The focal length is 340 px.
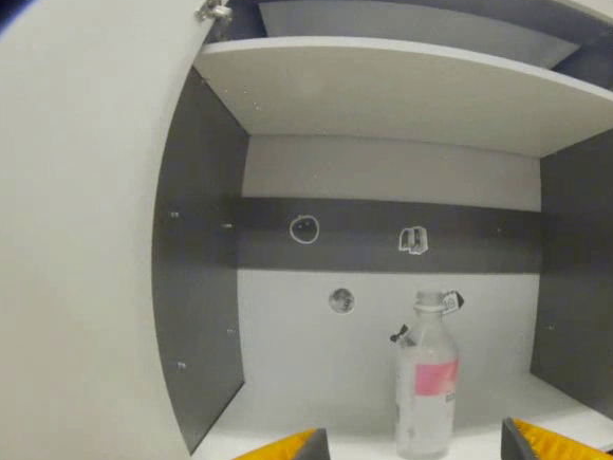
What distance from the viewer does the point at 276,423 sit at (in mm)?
376

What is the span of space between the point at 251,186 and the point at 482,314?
1.452 ft

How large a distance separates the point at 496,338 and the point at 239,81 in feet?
1.91

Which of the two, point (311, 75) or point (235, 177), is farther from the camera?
point (235, 177)

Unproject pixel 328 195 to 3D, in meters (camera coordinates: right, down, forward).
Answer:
(0.031, -0.060, 0.512)

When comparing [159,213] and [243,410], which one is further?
[243,410]

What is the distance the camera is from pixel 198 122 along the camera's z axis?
1.120 ft

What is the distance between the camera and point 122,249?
0.689ft

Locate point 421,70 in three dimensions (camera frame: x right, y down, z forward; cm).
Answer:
(10.6, -19.4, 30.5)

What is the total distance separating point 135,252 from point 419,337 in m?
0.26

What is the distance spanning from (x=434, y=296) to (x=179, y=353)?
10.38 inches

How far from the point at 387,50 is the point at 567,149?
1.217 feet

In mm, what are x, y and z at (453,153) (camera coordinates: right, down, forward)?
(237, -150, 511)

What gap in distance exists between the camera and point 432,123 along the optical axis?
0.44 m

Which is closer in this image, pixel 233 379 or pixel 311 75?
pixel 311 75

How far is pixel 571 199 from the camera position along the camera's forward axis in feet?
1.32

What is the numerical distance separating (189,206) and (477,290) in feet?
1.46

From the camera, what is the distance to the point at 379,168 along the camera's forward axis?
20.18 inches

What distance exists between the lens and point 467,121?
1.347 feet

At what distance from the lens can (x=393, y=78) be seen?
13.04 inches

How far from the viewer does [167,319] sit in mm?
291
